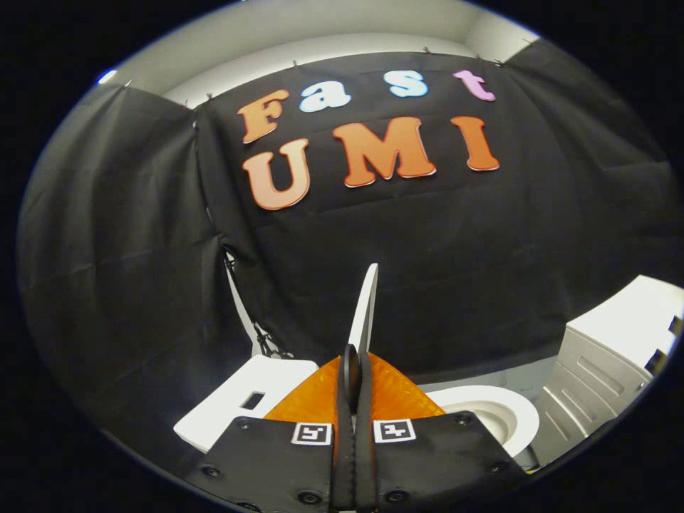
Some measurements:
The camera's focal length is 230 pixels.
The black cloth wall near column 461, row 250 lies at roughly 99.8 centimetres from the camera.
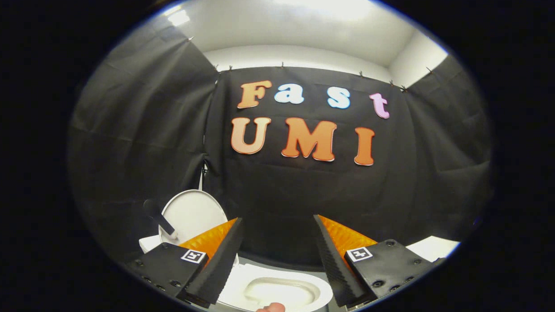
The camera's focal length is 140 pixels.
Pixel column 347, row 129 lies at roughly 105.7 centimetres from the camera.
